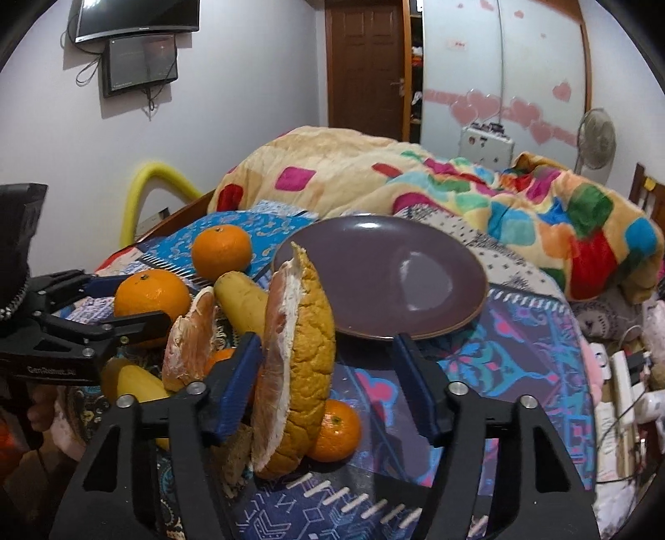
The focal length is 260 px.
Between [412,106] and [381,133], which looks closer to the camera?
[412,106]

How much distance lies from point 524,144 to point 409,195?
1806 mm

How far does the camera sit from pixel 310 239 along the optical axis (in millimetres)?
270

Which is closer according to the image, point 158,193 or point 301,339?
point 301,339

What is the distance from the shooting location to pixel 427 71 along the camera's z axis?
4.450 ft

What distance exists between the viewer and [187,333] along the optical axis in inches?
4.27

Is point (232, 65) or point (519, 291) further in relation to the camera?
point (232, 65)

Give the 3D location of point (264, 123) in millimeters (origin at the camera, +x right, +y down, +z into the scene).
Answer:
(-469, -1182, 1710)

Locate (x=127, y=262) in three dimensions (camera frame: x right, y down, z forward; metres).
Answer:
(-0.438, -0.029, 0.448)

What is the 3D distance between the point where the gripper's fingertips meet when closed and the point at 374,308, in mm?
78

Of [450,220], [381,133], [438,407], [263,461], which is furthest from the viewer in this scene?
[381,133]

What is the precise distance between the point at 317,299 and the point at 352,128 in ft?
9.197

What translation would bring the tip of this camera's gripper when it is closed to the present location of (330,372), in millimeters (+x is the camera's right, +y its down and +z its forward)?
(1, 2, -32)

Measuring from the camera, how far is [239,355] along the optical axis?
93 mm

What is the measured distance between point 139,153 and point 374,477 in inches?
55.15

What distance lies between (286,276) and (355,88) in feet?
9.126

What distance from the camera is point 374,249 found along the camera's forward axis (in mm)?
269

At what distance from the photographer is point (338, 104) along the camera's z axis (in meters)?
2.299

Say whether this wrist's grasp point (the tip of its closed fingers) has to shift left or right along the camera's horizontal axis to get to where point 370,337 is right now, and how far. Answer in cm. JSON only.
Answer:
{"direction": "right", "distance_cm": 2.6}

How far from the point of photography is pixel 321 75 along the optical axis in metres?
2.136

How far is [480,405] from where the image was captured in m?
0.060

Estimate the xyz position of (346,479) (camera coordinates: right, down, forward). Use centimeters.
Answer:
(1.1, 10.2, 9.9)

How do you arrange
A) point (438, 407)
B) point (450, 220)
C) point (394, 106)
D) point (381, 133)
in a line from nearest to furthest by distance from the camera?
1. point (438, 407)
2. point (450, 220)
3. point (394, 106)
4. point (381, 133)

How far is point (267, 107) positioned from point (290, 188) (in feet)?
5.278

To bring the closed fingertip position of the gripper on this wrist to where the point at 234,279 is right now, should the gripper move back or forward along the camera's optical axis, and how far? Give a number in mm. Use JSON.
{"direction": "forward", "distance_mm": 56}

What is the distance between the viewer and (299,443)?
0.084m

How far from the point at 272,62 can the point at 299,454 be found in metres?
2.302
